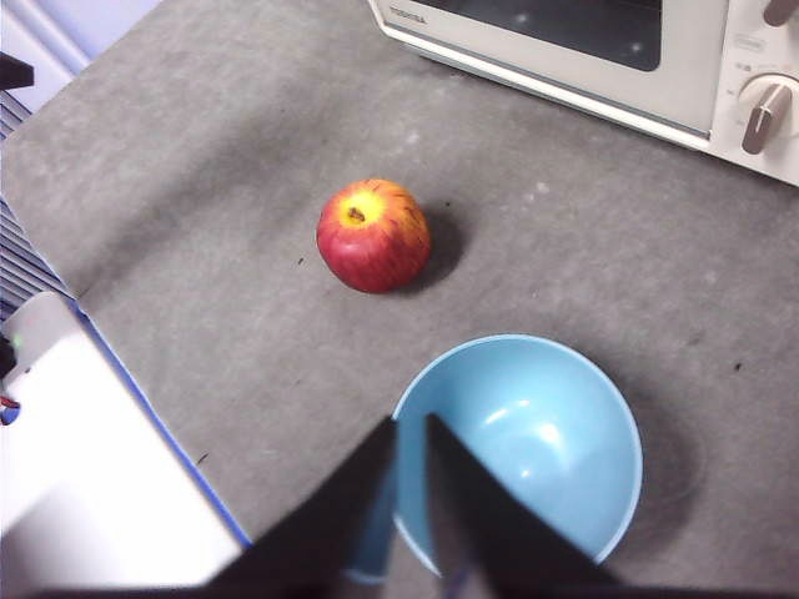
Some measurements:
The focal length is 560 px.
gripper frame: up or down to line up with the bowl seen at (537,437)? down
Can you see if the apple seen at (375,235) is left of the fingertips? yes
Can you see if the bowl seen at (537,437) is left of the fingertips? no
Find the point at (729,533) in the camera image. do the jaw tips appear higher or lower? higher
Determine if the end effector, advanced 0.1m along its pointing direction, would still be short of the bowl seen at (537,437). yes
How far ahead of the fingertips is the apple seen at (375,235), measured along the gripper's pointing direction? 23.7cm
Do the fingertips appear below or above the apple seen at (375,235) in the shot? below
